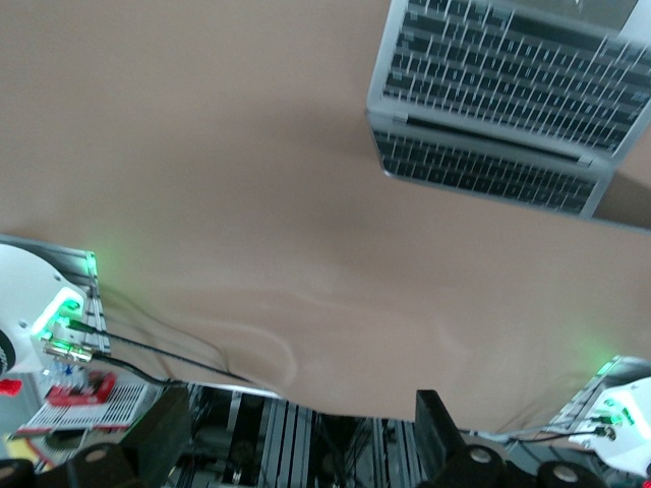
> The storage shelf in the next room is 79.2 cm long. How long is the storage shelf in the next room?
The storage shelf in the next room is 79.2 cm long.
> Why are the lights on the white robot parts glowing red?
They're glowing green, not red.
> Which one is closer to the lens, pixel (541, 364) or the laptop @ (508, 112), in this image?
The laptop @ (508, 112).
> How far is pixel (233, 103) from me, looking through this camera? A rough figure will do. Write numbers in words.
Seventeen inches.
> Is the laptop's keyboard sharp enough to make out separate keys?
Yes, separate keys are visible.
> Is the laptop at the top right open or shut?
Open
